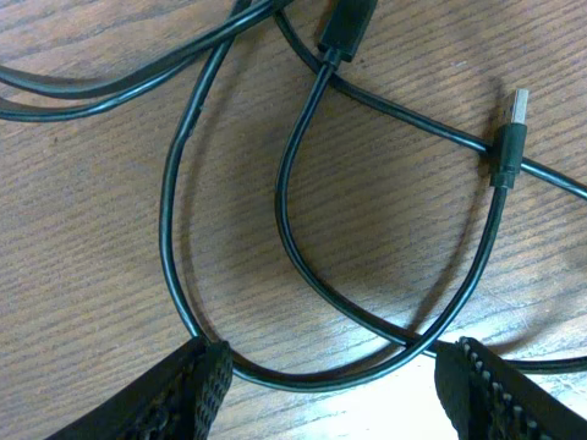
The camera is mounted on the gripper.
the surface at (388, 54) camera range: 6.2 inches
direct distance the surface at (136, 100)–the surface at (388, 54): 4.2 inches
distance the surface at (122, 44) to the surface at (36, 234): 3.5 inches
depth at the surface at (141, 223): 6.8 inches
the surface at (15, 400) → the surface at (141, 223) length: 3.7 inches
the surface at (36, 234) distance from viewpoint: 7.1 inches
